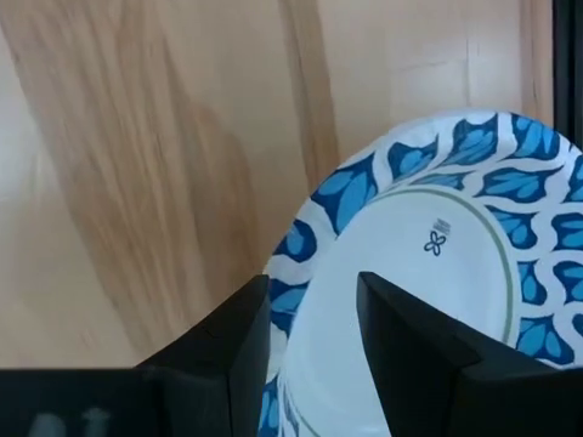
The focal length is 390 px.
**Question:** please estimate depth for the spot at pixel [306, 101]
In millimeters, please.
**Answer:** It's about 150 mm away.

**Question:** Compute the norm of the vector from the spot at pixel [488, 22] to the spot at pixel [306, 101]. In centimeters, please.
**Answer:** It comes to 9.6 cm.

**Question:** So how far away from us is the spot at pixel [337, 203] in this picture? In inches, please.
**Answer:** It's roughly 3.9 in from the lens.

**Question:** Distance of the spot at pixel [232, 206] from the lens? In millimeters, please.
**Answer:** Close to 145 mm.

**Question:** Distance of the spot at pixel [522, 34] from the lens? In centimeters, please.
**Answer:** Depth: 18.5 cm.

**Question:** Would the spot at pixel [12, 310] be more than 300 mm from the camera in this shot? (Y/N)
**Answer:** N

